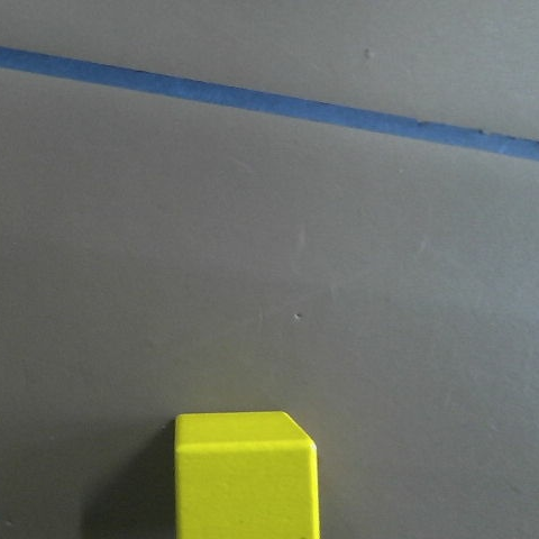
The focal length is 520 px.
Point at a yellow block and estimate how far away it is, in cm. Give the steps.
Position in the image: (246, 465)
Edge pixels: (176, 475), (317, 475)
Apparent size = 317 - 176 = 141 px
Actual size ≈ 4.9 cm
Distance = focal length * actual size / apparent size = 520 * 4.9 / 141 = 18.1 cm
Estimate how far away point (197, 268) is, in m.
0.24
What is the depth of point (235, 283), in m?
0.24
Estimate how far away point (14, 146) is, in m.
0.24
